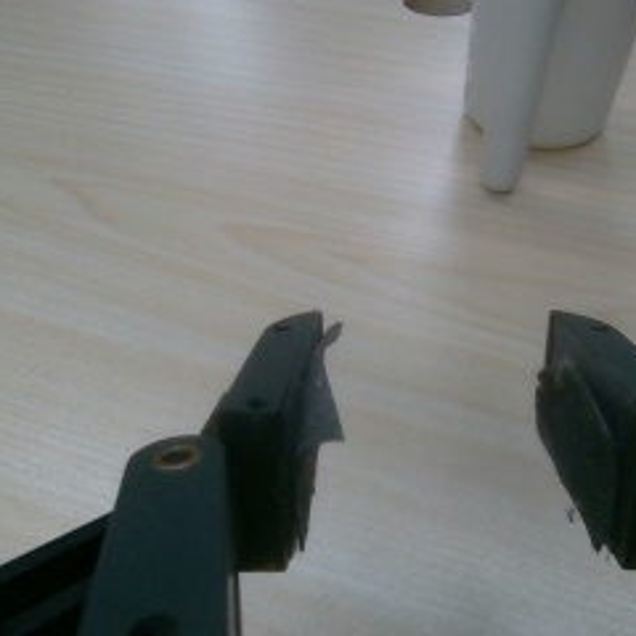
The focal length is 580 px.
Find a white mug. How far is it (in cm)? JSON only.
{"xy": [549, 46], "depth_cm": 19.8}
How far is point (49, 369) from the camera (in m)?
0.19
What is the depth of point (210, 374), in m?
0.19
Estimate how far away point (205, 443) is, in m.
0.07
